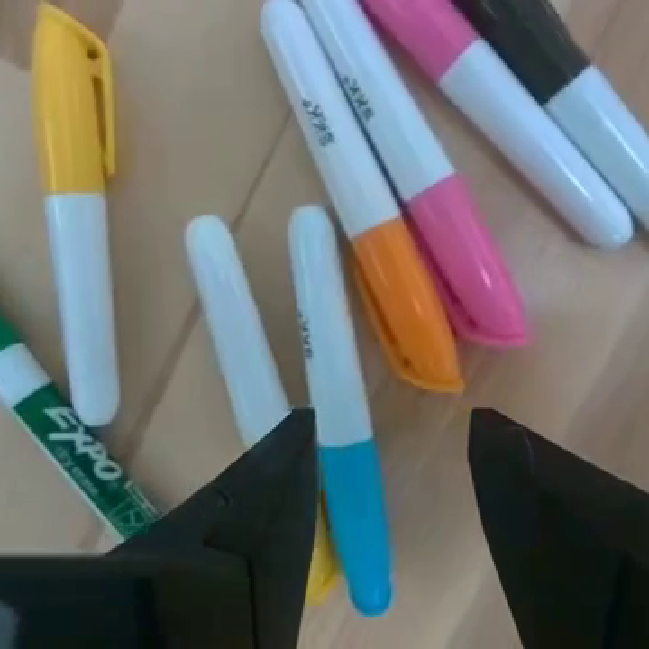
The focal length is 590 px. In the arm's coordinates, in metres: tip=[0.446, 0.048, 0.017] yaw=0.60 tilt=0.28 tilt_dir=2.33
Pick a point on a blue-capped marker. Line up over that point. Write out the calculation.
Blue-capped marker: at (348, 460)
Where the gripper would land: (387, 399)
Gap right in the picture ≈ -0.009 m
Gap up in the picture ≈ -0.011 m
Picture right, in the arm's axes = (cos(yaw), sin(yaw)) = (cos(0.60), sin(0.60)) = (0.825, 0.565)
Picture up, in the arm's axes = (-sin(yaw), cos(yaw)) = (-0.565, 0.825)
Move = gap right · picture right + gap up · picture up = -0.009 · (0.825, 0.565) + (-0.011) · (-0.565, 0.825) = (-0.001, -0.014) m
Goal = tip + move = (0.446, 0.048) + (-0.001, -0.014) = (0.445, 0.034) m
Length of the move = √((-0.001)² + (-0.014)²) = 0.014 m
Lined up to begin with (within 0.02 m)? 0.014 < 0.02, so yes
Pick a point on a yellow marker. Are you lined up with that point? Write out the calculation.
Yellow marker: at (73, 60)
Where the gripper would land: (387, 399)
Gap right in the picture ≈ -0.065 m
Gap up in the picture ≈ 0.072 m
Picture right, in the arm's axes = (cos(yaw), sin(yaw)) = (cos(0.60), sin(0.60)) = (0.825, 0.565)
Picture up, in the arm's axes = (-sin(yaw), cos(yaw)) = (-0.565, 0.825)
Move = gap right · picture right + gap up · picture up = -0.065 · (0.825, 0.565) + 0.072 · (-0.565, 0.825) = (-0.094, 0.023) m
Goal = tip + move = (0.446, 0.048) + (-0.094, 0.023) = (0.352, 0.071) m
Length of the move = √((-0.094)² + 0.023²) = 0.097 m
Lined up (within 0.02 m)? 0.097 ≥ 0.02, so no
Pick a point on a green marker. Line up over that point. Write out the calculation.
Green marker: at (0, 359)
Where the gripper would land: (387, 399)
Gap right in the picture ≈ -0.085 m
Gap up in the picture ≈ 0.010 m
Picture right, in the arm's axes = (cos(yaw), sin(yaw)) = (cos(0.60), sin(0.60)) = (0.825, 0.565)
Picture up, in the arm's axes = (-sin(yaw), cos(yaw)) = (-0.565, 0.825)
Move = gap right · picture right + gap up · picture up = -0.085 · (0.825, 0.565) + 0.010 · (-0.565, 0.825) = (-0.076, -0.040) m
Goal = tip + move = (0.446, 0.048) + (-0.076, -0.040) = (0.370, 0.008) m
Length of the move = √((-0.076)² + (-0.040)²) = 0.086 m
Lined up to begin with (within 0.02 m)? 0.086 ≥ 0.02, so no
